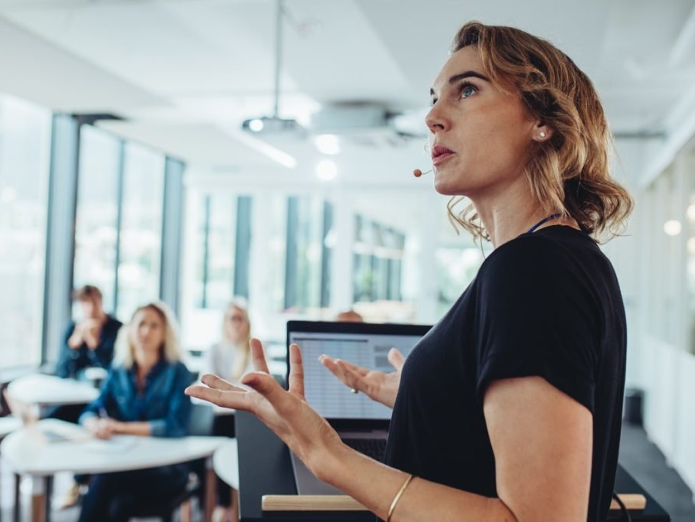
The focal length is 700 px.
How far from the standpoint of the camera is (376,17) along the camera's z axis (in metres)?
3.79

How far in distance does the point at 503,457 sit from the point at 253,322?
989cm

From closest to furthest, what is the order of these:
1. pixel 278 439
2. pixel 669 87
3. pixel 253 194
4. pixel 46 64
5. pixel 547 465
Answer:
1. pixel 547 465
2. pixel 278 439
3. pixel 46 64
4. pixel 669 87
5. pixel 253 194

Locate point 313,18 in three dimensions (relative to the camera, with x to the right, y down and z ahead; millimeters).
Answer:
(-201, -1409, 4102)

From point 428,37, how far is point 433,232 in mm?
6083

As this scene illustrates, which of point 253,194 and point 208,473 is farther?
point 253,194

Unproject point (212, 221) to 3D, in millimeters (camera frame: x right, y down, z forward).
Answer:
(-2068, -604, 10766)

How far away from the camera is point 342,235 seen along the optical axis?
10329mm

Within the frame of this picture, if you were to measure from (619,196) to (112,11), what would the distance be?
380 cm

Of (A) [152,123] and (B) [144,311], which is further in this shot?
(A) [152,123]

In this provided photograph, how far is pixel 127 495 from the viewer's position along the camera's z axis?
10.9 feet

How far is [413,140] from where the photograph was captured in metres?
7.43

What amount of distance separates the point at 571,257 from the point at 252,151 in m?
8.09

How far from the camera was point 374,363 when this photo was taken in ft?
5.37

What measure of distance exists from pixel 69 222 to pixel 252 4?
3.83m

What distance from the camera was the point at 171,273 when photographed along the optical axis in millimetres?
10100

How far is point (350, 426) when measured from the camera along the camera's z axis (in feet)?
5.29

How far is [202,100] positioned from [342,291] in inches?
180

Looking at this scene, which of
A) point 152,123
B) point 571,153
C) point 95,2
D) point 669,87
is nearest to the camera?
point 571,153

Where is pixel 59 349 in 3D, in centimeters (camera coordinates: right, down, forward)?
(-283, 86, 686)

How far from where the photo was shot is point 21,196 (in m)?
6.37

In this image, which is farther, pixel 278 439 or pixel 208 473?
pixel 208 473

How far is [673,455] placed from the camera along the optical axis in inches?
241
